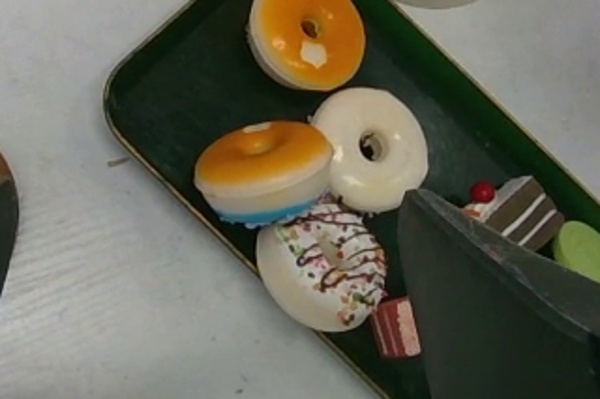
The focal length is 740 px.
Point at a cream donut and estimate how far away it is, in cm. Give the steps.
Pixel: (379, 150)
Edges: (357, 89), (390, 208)
Span in the image = √((390 - 357)² + (208 - 89)²) = 123 px
Real span ≈ 6.7 cm
Depth = focal length × real span / span in the image = 740 × 6.7 / 123 = 40.3 cm
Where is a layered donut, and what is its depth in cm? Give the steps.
Pixel: (263, 173)
Edges: (201, 192), (330, 153)
Span in the image = √((330 - 201)² + (192 - 153)²) = 135 px
Real span ≈ 6.4 cm
Depth = focal length × real span / span in the image = 740 × 6.4 / 135 = 35.1 cm
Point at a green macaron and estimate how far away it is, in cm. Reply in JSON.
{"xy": [580, 248], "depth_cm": 43.2}
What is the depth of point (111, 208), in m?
0.379
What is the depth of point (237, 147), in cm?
36.8
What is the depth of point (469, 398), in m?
0.106
